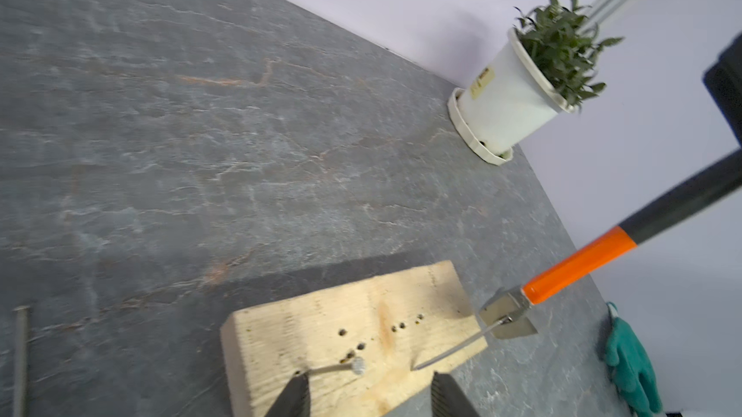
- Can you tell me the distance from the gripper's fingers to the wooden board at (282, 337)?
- Around 3.3 in
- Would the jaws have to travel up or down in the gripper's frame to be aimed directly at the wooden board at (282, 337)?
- Down
